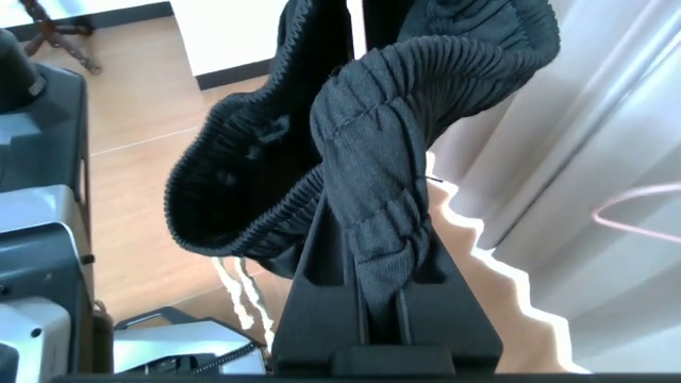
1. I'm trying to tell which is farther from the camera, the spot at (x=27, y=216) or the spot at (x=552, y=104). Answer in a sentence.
The spot at (x=552, y=104) is further away.
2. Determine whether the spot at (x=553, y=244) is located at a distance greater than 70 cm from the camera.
yes
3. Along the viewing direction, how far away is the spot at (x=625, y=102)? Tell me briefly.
About 71.0 cm from the camera.
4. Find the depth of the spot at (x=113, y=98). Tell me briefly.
Approximately 177.5 cm.
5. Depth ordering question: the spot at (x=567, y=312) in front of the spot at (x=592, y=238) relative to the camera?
no
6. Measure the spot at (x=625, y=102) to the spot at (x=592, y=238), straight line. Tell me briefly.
Just about 38.2 cm.
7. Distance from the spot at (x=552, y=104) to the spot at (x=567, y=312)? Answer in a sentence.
They're about 70.9 cm apart.
